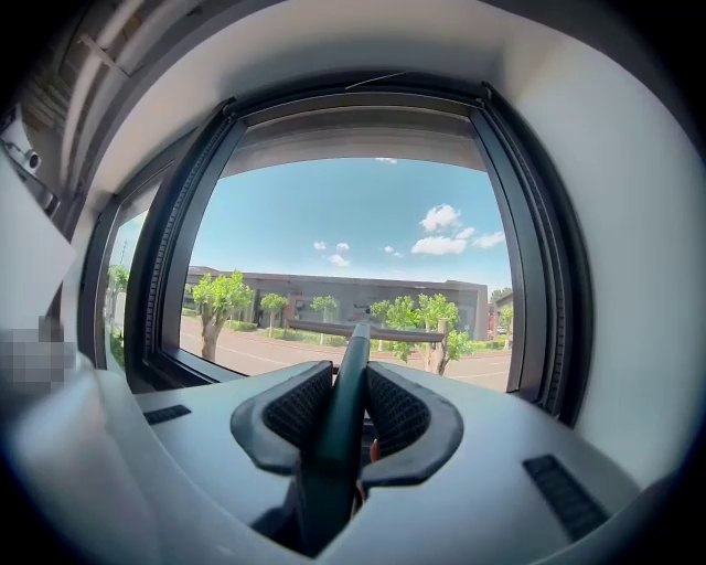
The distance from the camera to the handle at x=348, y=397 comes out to 8.8 centimeters.
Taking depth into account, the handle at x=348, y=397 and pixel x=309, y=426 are 2.8 centimeters apart.
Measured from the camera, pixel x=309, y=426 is 7.5 centimeters away.
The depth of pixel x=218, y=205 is 37.8 centimeters.
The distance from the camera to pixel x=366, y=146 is 37.6 centimeters.
